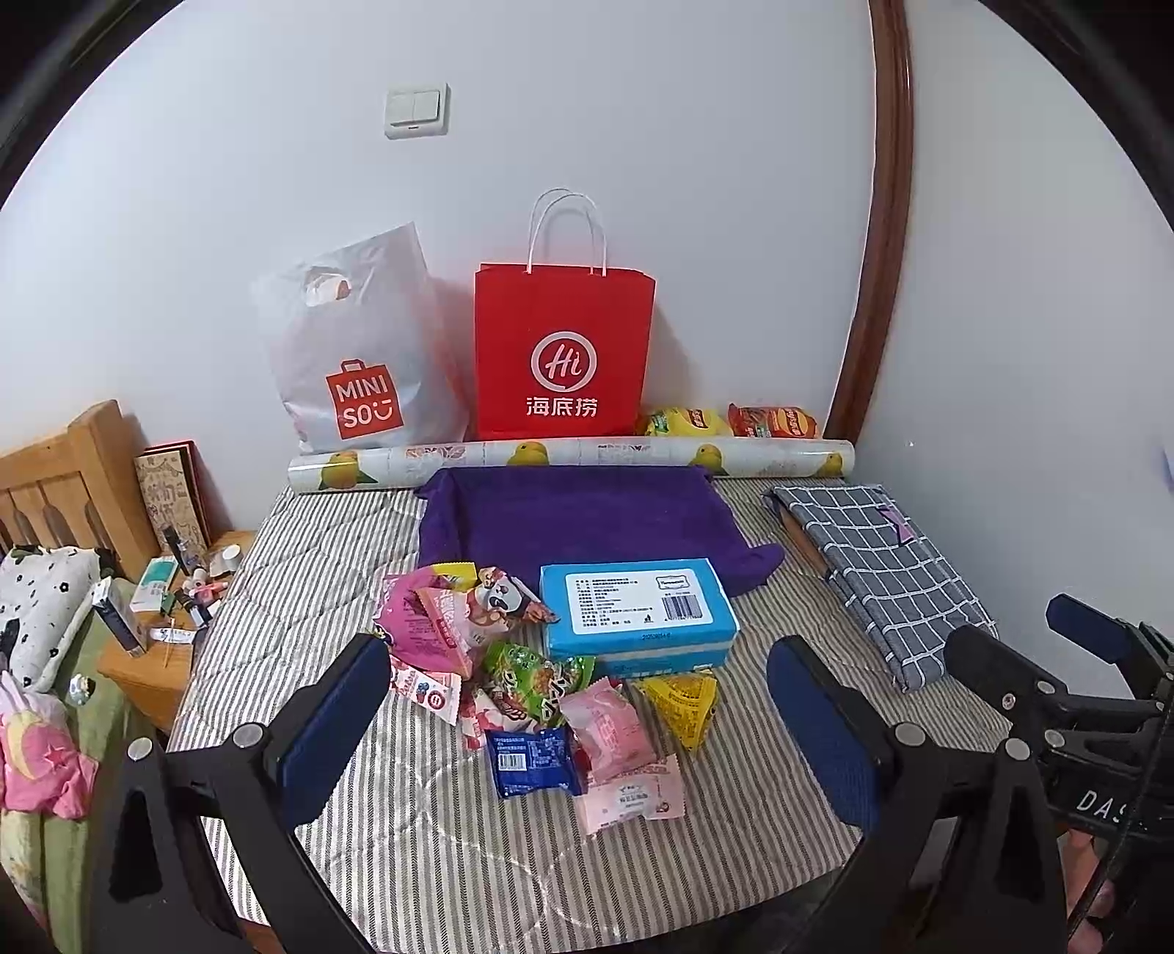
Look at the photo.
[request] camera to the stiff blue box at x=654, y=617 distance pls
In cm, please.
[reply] Roughly 34.7 centimetres from the viewpoint.
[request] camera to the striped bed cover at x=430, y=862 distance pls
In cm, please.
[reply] Roughly 21.8 centimetres from the viewpoint.
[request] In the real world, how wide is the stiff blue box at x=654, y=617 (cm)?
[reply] Best guess: 9.9 centimetres.
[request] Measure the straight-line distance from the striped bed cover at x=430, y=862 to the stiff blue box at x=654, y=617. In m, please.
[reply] Best guess: 0.252 metres.
